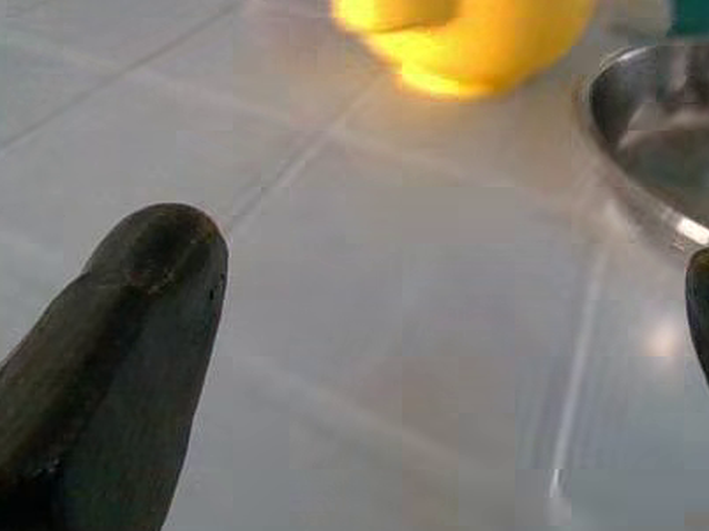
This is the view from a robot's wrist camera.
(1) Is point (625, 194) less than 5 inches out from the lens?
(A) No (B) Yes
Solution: (A)
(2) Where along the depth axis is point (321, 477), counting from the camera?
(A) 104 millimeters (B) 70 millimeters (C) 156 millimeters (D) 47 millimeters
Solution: (C)
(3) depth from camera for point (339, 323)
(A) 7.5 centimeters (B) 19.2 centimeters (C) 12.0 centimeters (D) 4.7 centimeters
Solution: (B)
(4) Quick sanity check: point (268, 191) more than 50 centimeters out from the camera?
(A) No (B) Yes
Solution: (A)
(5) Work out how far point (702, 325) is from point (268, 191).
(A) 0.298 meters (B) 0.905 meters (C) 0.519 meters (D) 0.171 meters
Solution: (D)
